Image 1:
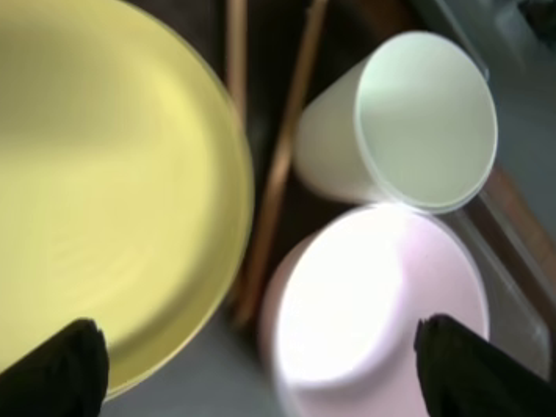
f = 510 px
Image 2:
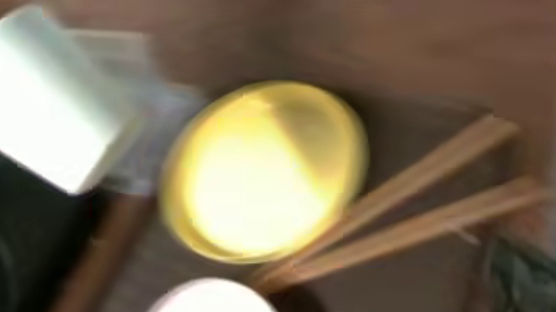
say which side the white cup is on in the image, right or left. left
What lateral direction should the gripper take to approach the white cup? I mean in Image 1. right
